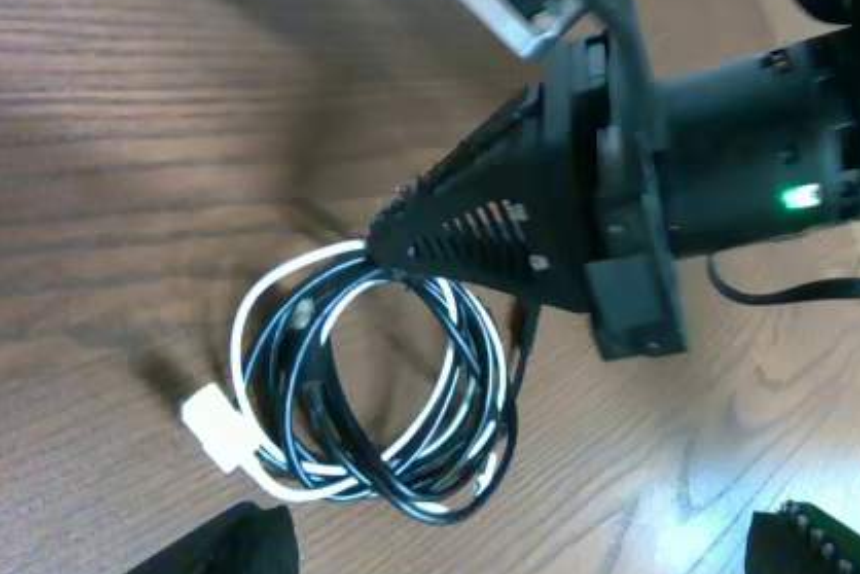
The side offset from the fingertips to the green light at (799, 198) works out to 8 cm right.
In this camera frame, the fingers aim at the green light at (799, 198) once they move up.
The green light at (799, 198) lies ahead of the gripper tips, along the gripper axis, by 11 cm.
